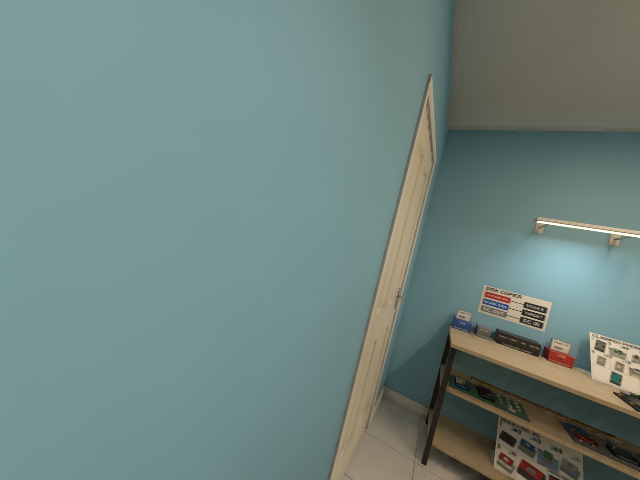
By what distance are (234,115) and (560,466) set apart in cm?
245.1

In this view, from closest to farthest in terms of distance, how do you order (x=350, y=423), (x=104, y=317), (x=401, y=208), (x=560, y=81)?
1. (x=104, y=317)
2. (x=401, y=208)
3. (x=350, y=423)
4. (x=560, y=81)

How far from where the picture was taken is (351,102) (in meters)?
0.463

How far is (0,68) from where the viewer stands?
4.89 inches

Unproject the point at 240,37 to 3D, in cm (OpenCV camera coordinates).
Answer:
(-7.7, -19.7, 23.5)

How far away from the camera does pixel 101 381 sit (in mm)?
197

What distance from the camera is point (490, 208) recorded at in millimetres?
1979

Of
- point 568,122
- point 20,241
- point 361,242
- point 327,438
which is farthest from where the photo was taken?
point 568,122

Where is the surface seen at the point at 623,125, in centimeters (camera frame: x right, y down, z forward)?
(202.9, -76.5, 161.6)

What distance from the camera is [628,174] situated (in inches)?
64.71

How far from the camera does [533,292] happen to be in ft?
5.941

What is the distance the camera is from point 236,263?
0.297 m

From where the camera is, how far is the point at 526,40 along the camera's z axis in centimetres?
121.1

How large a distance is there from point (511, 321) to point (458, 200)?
103.0 centimetres

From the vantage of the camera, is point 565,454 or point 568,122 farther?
point 568,122

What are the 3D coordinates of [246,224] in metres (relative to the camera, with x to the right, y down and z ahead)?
(-0.090, -0.019, 0.297)

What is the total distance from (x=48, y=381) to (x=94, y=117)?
0.183m

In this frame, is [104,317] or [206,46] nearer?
[104,317]

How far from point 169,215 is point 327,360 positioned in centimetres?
60.9

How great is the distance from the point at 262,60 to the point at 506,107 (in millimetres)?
2140

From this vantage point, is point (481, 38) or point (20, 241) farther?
point (481, 38)

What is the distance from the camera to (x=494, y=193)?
1976 mm

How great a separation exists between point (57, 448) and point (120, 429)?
0.044 metres
